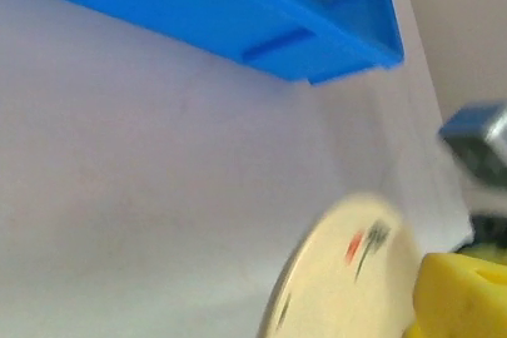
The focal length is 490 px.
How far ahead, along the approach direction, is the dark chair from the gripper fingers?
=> No dark chair in view
Find a plate. Give the pixel, then the depth in millimetres.
=> (x=337, y=311), 189 millimetres
